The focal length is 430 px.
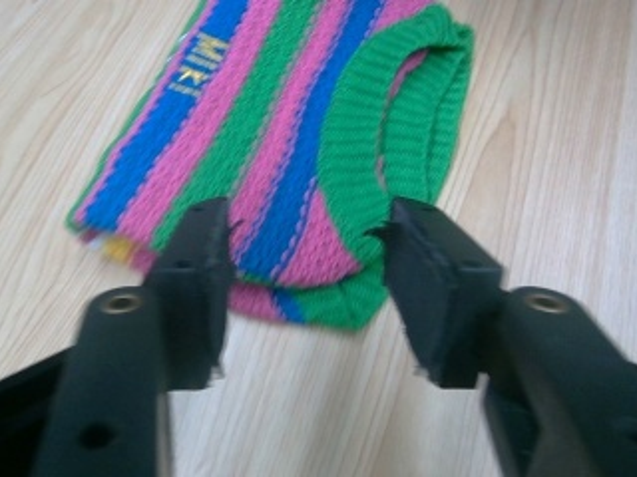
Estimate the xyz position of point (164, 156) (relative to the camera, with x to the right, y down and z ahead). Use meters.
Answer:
(-0.061, -0.033, 0.166)

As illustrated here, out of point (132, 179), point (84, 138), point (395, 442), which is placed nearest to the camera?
point (395, 442)

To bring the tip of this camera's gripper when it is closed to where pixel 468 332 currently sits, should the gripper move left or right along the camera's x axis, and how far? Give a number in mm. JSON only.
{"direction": "right", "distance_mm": 28}

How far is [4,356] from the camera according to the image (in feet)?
0.532

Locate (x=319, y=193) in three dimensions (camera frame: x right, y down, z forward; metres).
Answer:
(0.000, -0.017, 0.162)

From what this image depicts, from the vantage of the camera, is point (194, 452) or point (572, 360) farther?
point (194, 452)

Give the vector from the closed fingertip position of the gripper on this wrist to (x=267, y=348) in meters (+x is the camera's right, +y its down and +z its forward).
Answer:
(-0.018, 0.037, 0.041)

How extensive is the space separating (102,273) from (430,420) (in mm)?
137

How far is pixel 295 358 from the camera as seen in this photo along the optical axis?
151mm

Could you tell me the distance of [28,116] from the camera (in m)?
0.221

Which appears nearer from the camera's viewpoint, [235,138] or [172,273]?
[172,273]

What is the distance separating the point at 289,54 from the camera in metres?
0.186

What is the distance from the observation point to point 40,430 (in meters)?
0.060

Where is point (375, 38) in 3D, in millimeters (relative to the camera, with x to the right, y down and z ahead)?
(24, -86, 188)

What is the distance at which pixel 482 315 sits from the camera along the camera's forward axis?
82mm

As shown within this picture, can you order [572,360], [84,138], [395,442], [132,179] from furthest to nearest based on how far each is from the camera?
1. [84,138]
2. [132,179]
3. [395,442]
4. [572,360]

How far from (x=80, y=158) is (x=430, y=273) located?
0.619 ft

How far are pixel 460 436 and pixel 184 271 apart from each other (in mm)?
106

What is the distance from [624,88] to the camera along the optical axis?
186mm

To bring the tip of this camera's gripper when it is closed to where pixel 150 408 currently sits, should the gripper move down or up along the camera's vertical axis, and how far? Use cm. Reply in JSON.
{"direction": "down", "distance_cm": 1.9}

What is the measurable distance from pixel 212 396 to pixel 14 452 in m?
0.094

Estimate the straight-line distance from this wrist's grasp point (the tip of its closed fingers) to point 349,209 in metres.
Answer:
0.051

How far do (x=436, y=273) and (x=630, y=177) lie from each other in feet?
0.420

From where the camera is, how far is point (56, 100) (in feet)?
0.735

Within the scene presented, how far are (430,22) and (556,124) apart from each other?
68mm

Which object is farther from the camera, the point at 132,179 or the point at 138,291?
the point at 132,179

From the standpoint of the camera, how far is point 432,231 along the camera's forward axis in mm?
92
